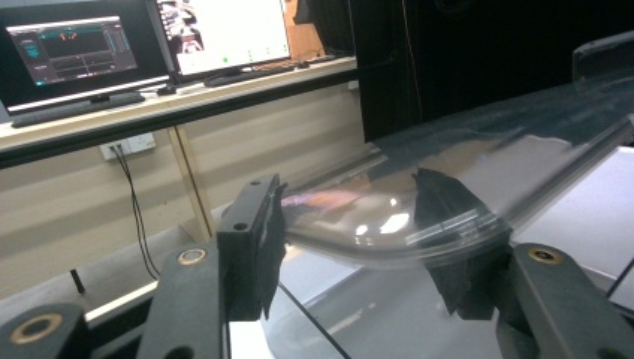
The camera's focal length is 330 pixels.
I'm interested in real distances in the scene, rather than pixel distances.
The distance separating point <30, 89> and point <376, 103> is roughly one hundred thirty-six centimetres.
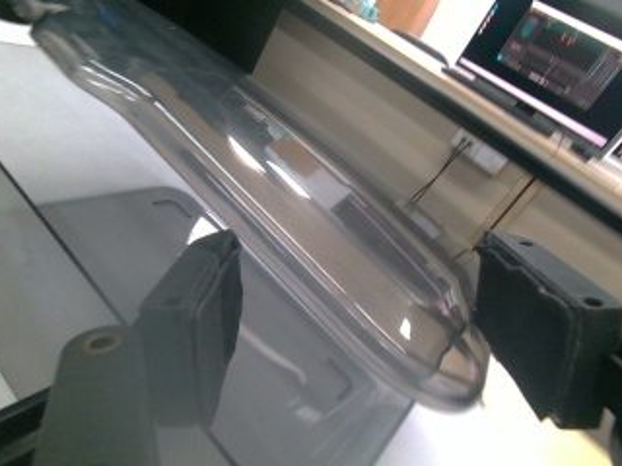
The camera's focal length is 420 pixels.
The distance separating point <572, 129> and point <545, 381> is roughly one hundred sixty-four centimetres.
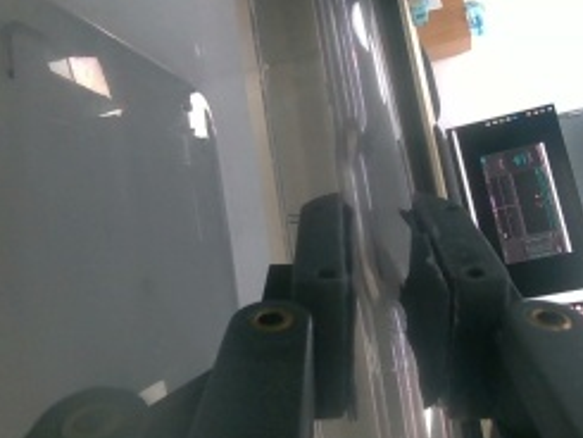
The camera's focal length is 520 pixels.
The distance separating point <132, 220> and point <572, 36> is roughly four hundred fifty centimetres.
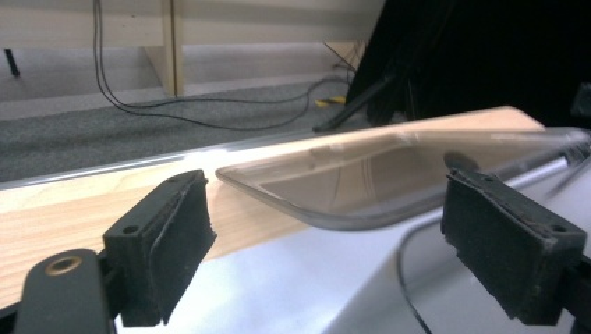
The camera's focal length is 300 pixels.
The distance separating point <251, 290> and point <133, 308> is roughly eleven centimetres.
